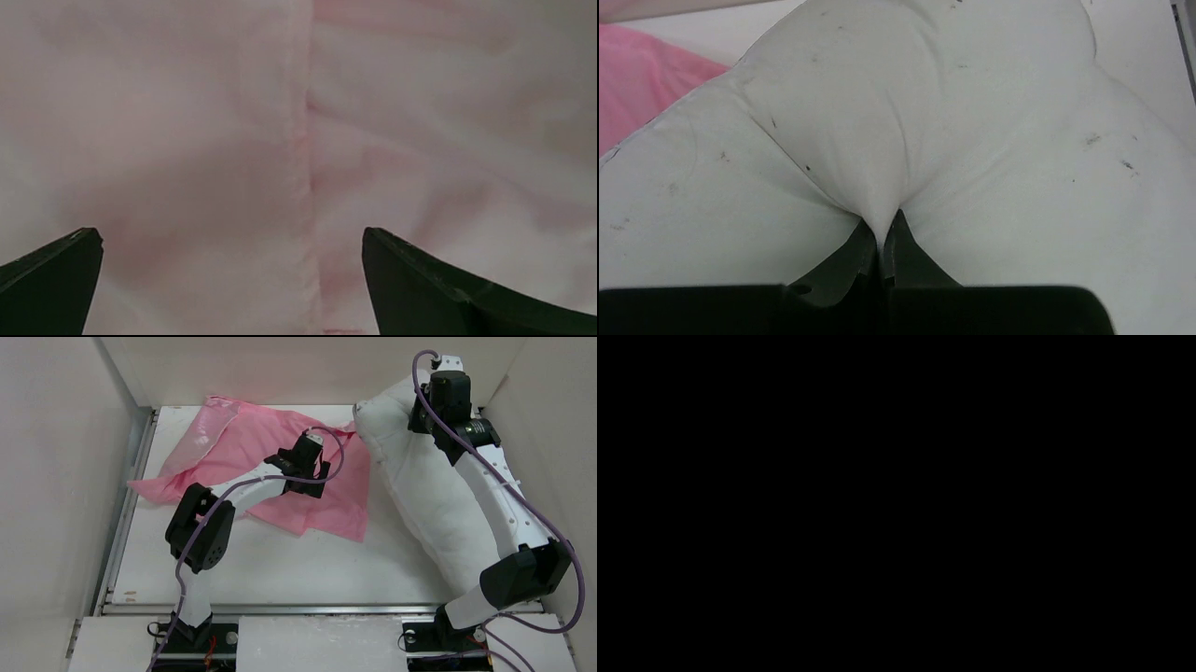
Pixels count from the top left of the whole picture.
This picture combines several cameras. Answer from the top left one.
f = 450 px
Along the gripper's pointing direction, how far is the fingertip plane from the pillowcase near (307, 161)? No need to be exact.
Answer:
58 mm.
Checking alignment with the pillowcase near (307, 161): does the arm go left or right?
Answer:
Right.
